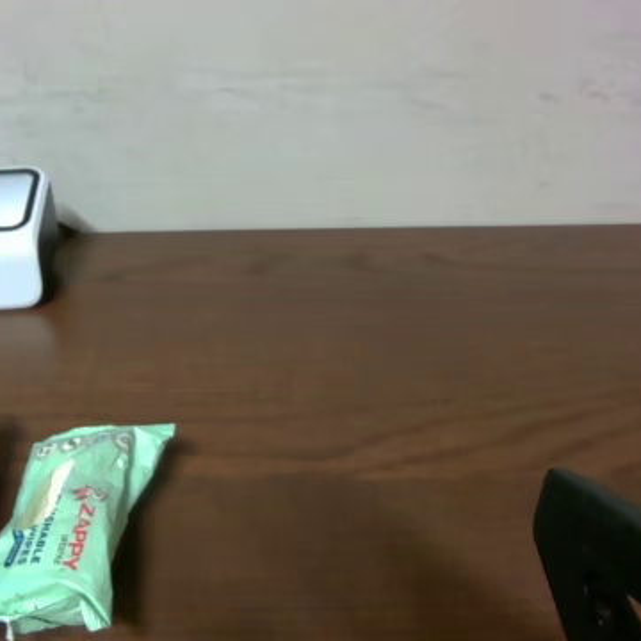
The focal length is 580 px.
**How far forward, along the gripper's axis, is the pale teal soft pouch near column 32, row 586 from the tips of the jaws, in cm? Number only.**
8.8

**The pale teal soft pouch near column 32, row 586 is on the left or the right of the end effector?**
left

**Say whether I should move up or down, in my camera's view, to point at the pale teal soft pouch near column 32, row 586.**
down

